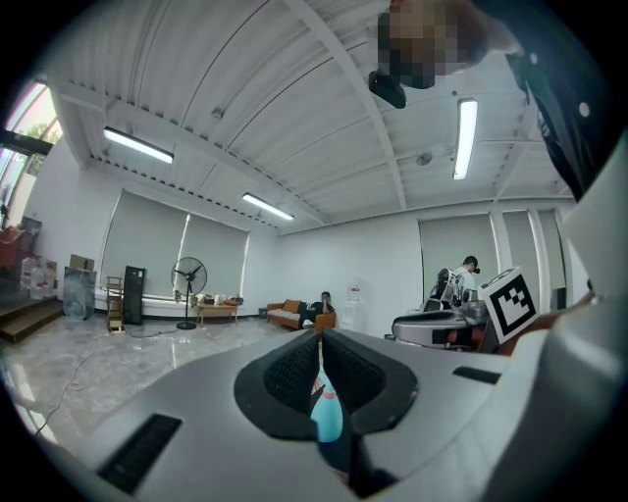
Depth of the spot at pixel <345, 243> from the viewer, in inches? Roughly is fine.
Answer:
131 inches
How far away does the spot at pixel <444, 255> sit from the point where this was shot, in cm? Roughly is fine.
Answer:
223 centimetres
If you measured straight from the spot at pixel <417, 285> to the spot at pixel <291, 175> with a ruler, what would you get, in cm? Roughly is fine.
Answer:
292 centimetres
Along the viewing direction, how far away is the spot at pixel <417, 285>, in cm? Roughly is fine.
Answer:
236 centimetres
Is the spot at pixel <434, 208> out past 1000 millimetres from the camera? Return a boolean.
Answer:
True
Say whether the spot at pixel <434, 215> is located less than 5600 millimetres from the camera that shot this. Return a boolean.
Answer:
True
